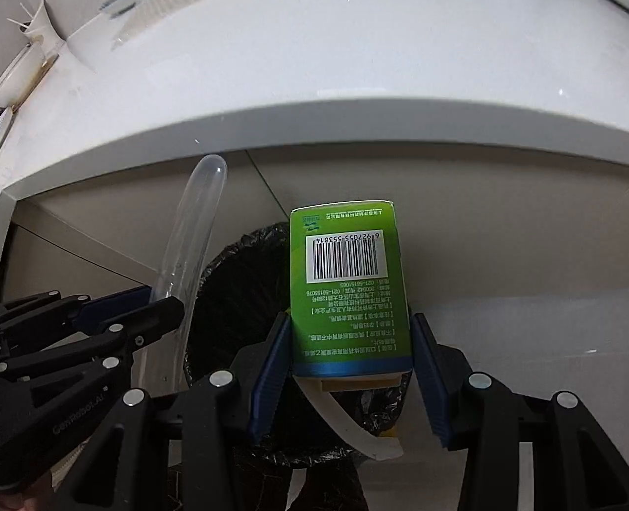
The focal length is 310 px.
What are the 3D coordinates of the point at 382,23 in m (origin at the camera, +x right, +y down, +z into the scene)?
(0.043, -0.166, 0.168)

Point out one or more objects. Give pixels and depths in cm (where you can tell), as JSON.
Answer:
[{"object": "clear case", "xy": [193, 231]}, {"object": "bin", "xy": [232, 290], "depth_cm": 40.6}, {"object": "green carton", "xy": [349, 290], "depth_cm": 11.9}]

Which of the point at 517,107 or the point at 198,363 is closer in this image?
the point at 517,107

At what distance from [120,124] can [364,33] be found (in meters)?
0.19

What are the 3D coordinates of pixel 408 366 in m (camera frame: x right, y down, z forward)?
(0.034, 0.042, 0.105)

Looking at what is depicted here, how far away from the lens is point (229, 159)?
0.24 m

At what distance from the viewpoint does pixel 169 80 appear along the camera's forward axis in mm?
193

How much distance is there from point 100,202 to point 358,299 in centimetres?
38.4

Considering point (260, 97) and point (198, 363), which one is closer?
point (260, 97)

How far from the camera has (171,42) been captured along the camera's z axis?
0.726ft

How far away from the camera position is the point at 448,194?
261 millimetres

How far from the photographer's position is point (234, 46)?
18.9 centimetres

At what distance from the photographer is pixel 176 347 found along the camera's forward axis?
176 millimetres

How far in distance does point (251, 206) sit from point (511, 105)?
0.875ft

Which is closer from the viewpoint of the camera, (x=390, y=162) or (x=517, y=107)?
(x=517, y=107)

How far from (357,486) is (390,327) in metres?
0.64

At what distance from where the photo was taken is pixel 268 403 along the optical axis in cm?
8.1

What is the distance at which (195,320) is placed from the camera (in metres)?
0.36
